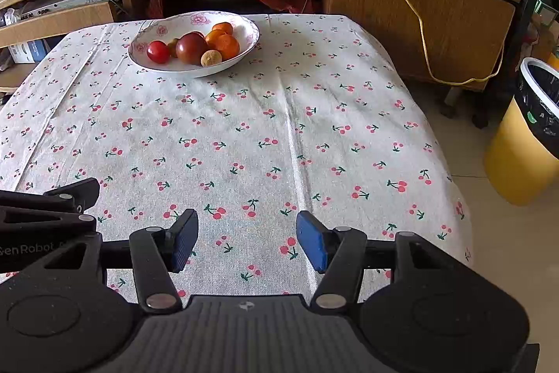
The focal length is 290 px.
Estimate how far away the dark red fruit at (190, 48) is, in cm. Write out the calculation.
Physical span: about 4.4 cm
Endpoints: (182, 61), (200, 32)
Apparent span = sqrt((200 - 182)^2 + (61 - 32)^2) = 34 px
Distance from the camera = focal length * physical span / apparent span = 290 * 4.4 / 34 = 37.5 cm
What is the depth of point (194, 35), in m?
0.349
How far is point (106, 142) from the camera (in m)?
0.289
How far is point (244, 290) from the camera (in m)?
0.186
